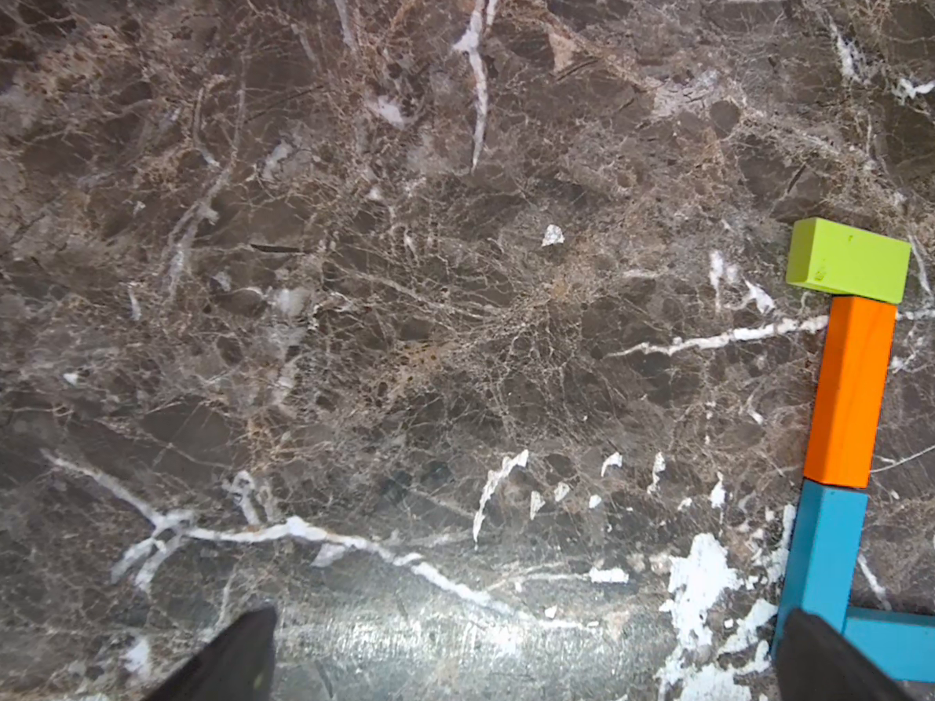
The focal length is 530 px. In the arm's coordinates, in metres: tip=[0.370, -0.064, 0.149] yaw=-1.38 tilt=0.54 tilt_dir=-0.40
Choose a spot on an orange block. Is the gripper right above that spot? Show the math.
Orange block: pixel (861, 327)
Where the gripper would land: (429, 463)
Error right in the image: about 0.212 m
Error up in the image: about 0.054 m
Image right, in the arm's axes = (cos(yaw), sin(yaw)) = (cos(-1.38), sin(-1.38)) = (0.190, -0.982)
Image up, in the arm's axes = (-sin(yaw), cos(yaw)) = (0.982, 0.190)
Move = error right * image right + error up * image up = 0.212 * (0.190, -0.982) + 0.054 * (0.982, 0.190) = (0.093, -0.198) m
Target = tip + move = (0.370, -0.064) + (0.093, -0.198) = (0.463, -0.262) m
Length of the move = sqrt(0.093^2 + (-0.198)^2) = 0.219 m
Lined up (within 0.02 m)? 0.219 >= 0.02, so no
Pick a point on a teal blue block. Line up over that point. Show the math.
Teal blue block: pixel (830, 510)
Where the gripper would land: (429, 463)
Error right in the image: about 0.197 m
Error up in the image: about -0.033 m
Image right, in the arm's axes = (cos(yaw), sin(yaw)) = (cos(-1.38), sin(-1.38)) = (0.190, -0.982)
Image up, in the arm's axes = (-sin(yaw), cos(yaw)) = (0.982, 0.190)
Move = error right * image right + error up * image up = 0.197 * (0.190, -0.982) + (-0.033) * (0.982, 0.190) = (0.005, -0.200) m
Target = tip + move = (0.370, -0.064) + (0.005, -0.200) = (0.375, -0.264) m
Length of the move = sqrt(0.005^2 + (-0.200)^2) = 0.200 m
Lined up before the move (within 0.02 m)? 0.200 >= 0.02, so no
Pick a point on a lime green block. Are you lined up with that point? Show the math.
Lime green block: pixel (845, 261)
Where the gripper would land: (429, 463)
Error right in the image: about 0.202 m
Error up in the image: about 0.084 m
Image right, in the arm's axes = (cos(yaw), sin(yaw)) = (cos(-1.38), sin(-1.38)) = (0.190, -0.982)
Image up, in the arm's axes = (-sin(yaw), cos(yaw)) = (0.982, 0.190)
Move = error right * image right + error up * image up = 0.202 * (0.190, -0.982) + 0.084 * (0.982, 0.190) = (0.121, -0.182) m
Target = tip + move = (0.370, -0.064) + (0.121, -0.182) = (0.491, -0.246) m
Length of the move = sqrt(0.121^2 + (-0.182)^2) = 0.219 m
Lined up (within 0.02 m)? 0.219 >= 0.02, so no
